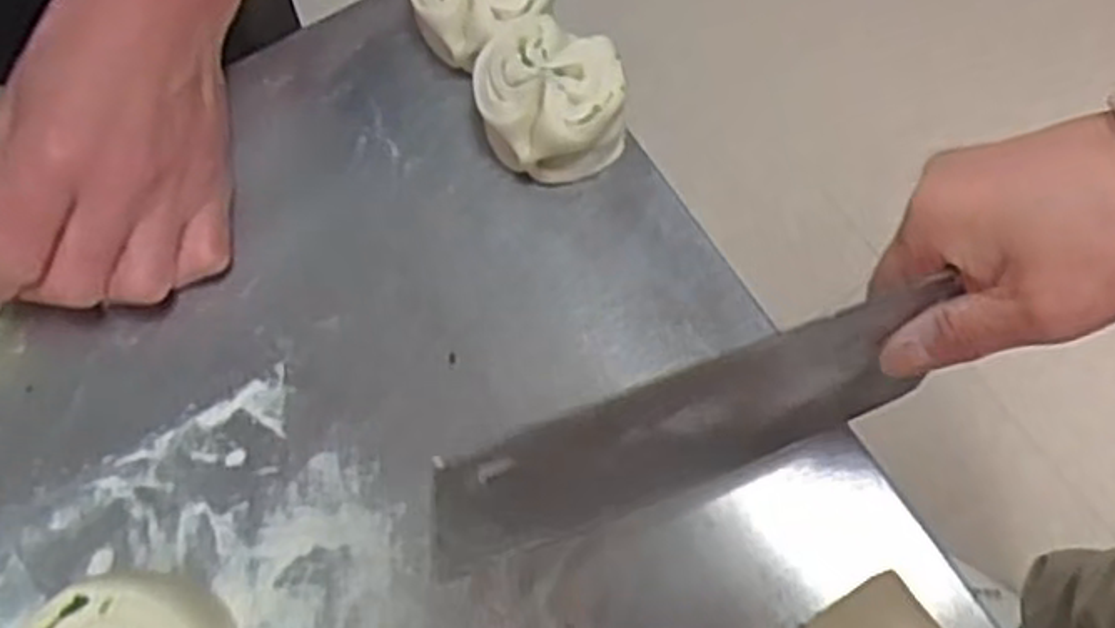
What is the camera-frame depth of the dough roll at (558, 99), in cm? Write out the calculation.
Opposite edges: (548, 14), (548, 184)
Physical size parallel to the image plane ≈ 7.3 cm
Size in the image = 184 - 14 = 170 px
Focal length ≈ 1090 px
Depth = focal length × physical size / size in the image = 1090 × 7.3 / 170 = 46.8 cm
